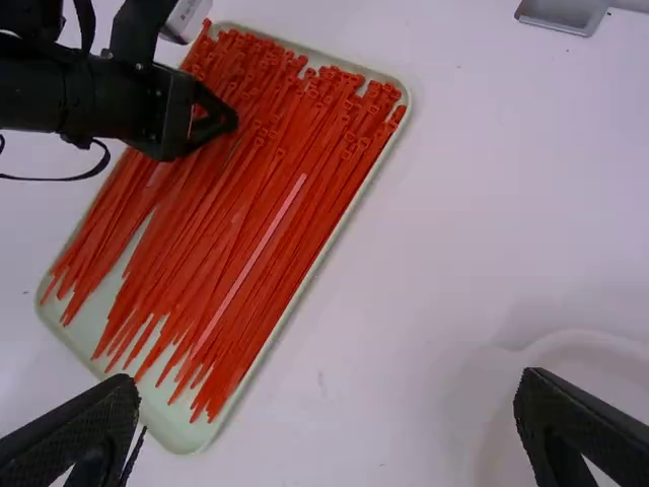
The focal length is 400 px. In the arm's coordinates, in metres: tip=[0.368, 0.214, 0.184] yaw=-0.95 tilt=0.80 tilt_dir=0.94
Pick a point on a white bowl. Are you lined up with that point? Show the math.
White bowl: pixel (573, 350)
Going straight down, the gripper lands at: (419, 376)
Gap right in the picture ≈ 0.096 m
Gap up in the picture ≈ 0.015 m
Picture right, in the arm's axes = (cos(yaw), sin(yaw)) = (cos(-0.95), sin(-0.95)) = (0.582, -0.813)
Picture up, in the arm's axes = (-sin(yaw), cos(yaw)) = (0.813, 0.582)
Move = gap right × picture right + gap up × picture up = 0.096 × (0.582, -0.813) + 0.015 × (0.813, 0.582) = (0.068, -0.069) m
Goal = tip + move = (0.368, 0.214) + (0.068, -0.069) = (0.436, 0.145) m
Distance to move = √(0.068² + (-0.069)²) = 0.097 m
Lined up (within 0.02 m)? 0.097 ≥ 0.02, so no
